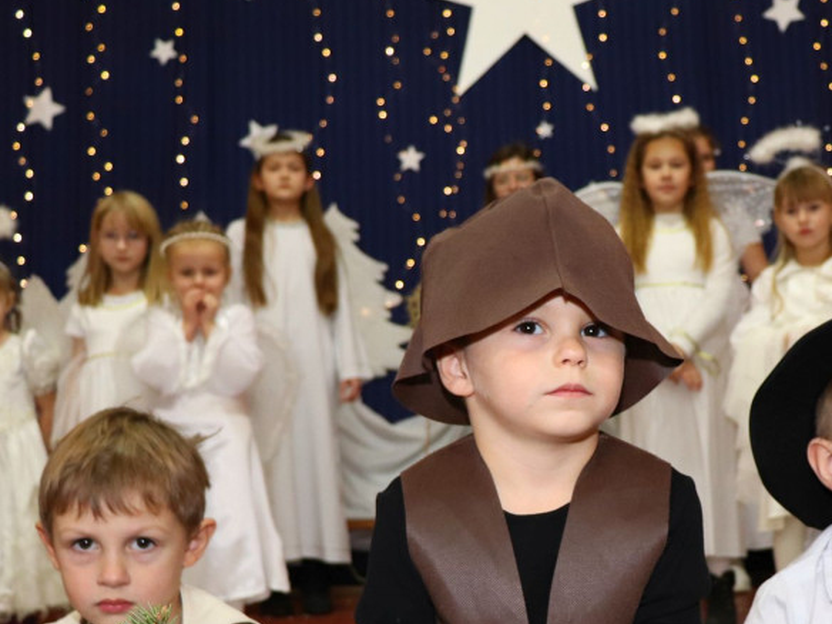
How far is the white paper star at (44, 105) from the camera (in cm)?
830.5
